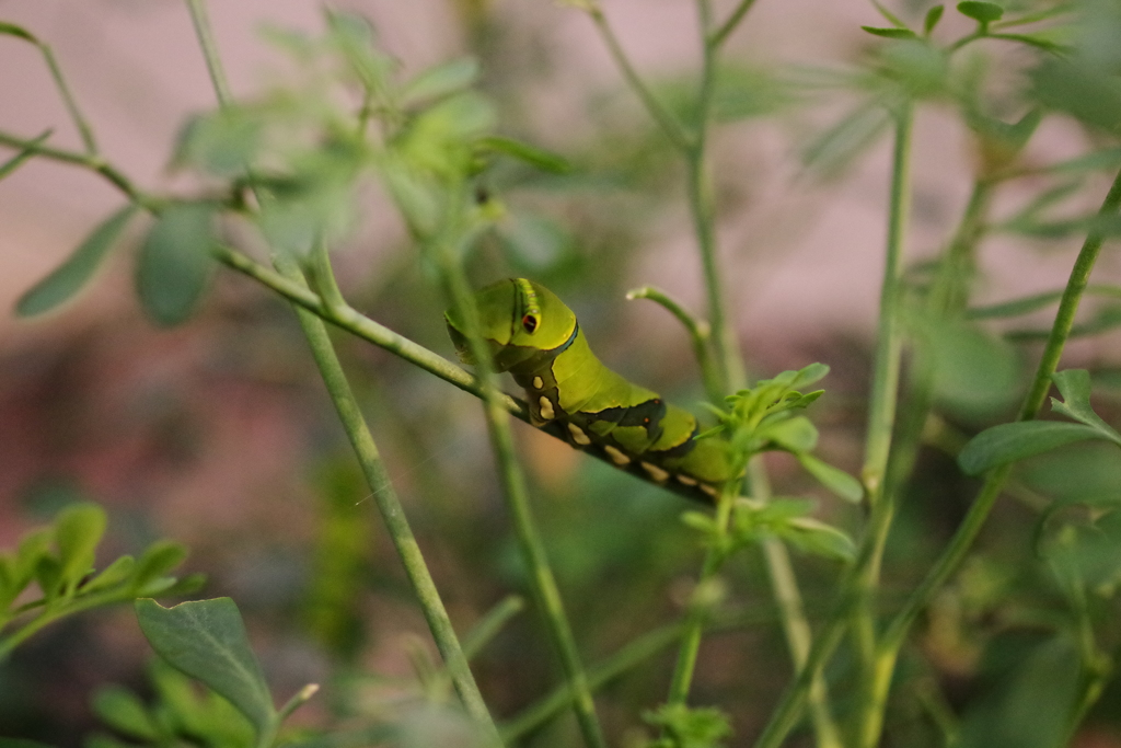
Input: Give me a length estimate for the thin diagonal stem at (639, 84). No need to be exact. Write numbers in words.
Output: Two centimetres.
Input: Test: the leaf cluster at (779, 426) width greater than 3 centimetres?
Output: Nope.
